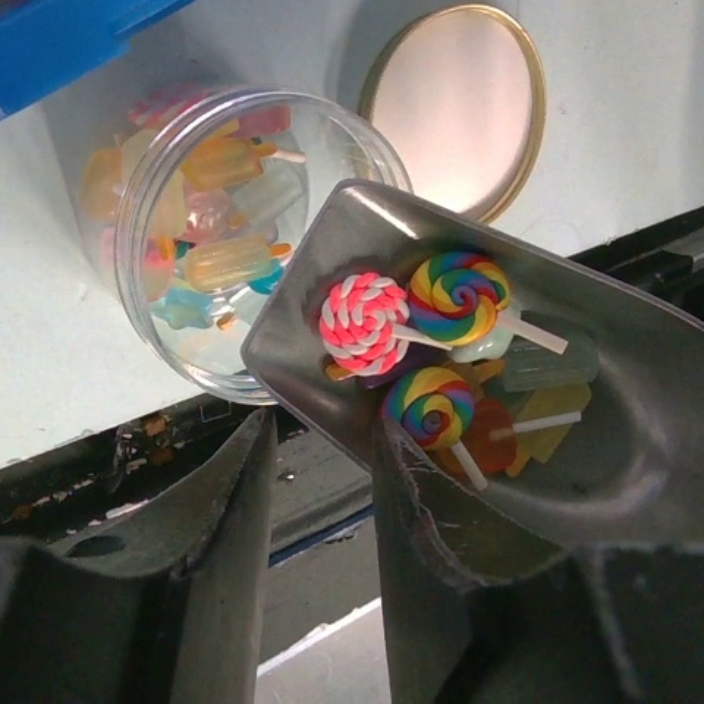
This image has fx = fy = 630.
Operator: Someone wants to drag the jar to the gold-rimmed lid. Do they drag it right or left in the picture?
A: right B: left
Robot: A
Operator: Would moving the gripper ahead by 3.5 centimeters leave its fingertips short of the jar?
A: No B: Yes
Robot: B
